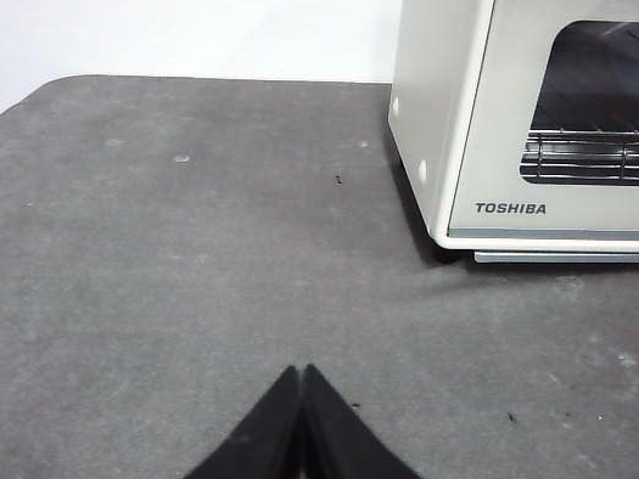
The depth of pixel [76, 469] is 236 mm.
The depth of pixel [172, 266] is 367 mm.
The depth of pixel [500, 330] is 324 mm.
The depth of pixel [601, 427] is 269 mm.
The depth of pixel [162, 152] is 526 mm.
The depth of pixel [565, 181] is 328 mm.
